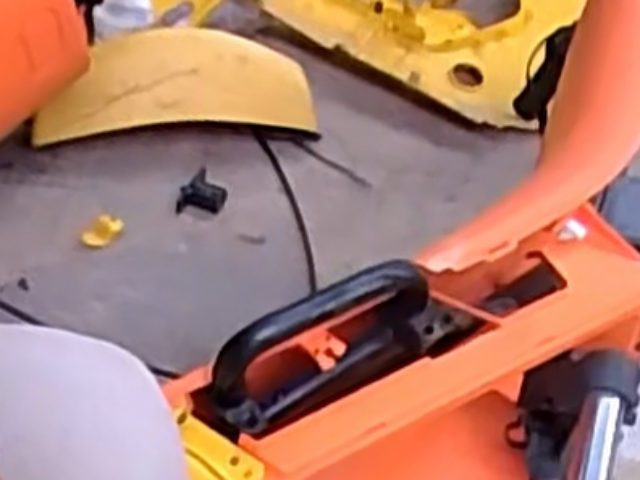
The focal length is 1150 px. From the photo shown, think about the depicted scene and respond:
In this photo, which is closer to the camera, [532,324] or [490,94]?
[532,324]

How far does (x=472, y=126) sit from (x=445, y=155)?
0.056 m

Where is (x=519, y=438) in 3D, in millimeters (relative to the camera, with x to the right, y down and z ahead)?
(148, 147, 847)

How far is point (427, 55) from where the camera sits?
56.43 inches

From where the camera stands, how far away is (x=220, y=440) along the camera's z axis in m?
0.646

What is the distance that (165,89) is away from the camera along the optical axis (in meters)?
1.197

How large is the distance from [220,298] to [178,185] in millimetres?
125

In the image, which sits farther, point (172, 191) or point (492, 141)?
point (492, 141)

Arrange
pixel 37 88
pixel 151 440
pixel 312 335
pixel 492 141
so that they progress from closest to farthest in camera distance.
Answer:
pixel 151 440
pixel 312 335
pixel 37 88
pixel 492 141

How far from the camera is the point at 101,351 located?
0.423 metres

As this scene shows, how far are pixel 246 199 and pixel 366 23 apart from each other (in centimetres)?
34.7

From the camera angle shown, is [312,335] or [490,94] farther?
[490,94]

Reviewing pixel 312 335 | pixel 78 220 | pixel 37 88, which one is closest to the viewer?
pixel 312 335

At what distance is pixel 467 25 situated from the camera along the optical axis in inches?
58.76

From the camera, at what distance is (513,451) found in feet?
2.827

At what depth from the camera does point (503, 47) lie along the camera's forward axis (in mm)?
1447

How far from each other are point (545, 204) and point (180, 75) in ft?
1.875

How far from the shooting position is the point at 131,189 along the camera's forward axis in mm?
1185

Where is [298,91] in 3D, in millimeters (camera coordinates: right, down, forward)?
(-23, -155, 1213)

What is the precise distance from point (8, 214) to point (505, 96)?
597mm

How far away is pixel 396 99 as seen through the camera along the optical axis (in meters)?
1.368

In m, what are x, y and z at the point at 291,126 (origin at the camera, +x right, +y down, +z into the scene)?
(-0.030, -0.120, 1.232)

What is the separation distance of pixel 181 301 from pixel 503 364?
1.840 feet
